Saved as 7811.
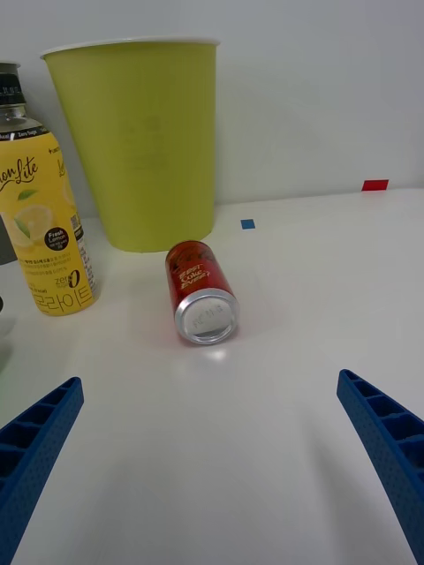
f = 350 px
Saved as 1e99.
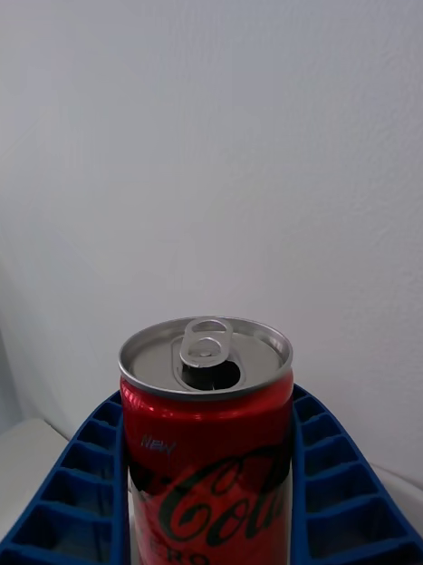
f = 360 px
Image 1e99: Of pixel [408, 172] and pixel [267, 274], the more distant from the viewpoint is pixel [267, 274].
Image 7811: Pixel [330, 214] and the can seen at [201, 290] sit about 34.2 centimetres from each other.
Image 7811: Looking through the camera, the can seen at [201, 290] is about 26.5 centimetres away.
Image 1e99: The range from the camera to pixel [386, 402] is 23.5 centimetres.
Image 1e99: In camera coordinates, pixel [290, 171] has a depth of 22.1 centimetres.
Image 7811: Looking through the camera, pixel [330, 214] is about 52.6 centimetres away.
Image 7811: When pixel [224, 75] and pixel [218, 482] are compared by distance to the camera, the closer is pixel [218, 482].
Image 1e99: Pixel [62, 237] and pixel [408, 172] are 36.9 centimetres apart.
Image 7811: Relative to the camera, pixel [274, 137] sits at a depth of 55.5 centimetres.
